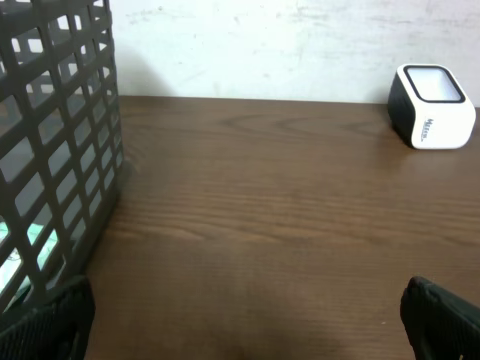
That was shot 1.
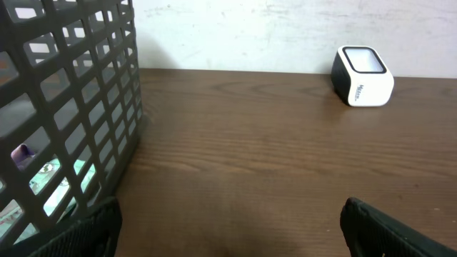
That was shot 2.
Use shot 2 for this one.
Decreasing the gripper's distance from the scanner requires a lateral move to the right.
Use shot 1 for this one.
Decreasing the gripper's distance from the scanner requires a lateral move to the right.
